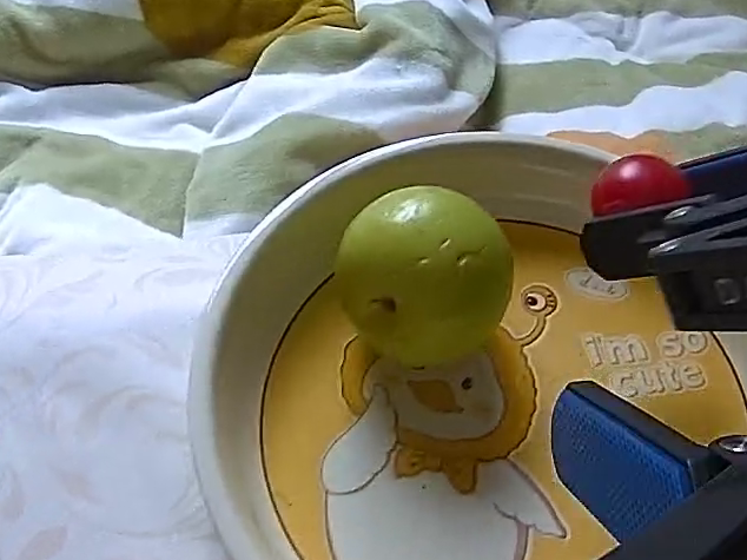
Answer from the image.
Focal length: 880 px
The real-world width of the green fruit at pixel (422, 265) is close to 52 mm.
Taking depth into account, the red fruit at pixel (638, 180) and the bowl at pixel (370, 494) are 118 mm apart.
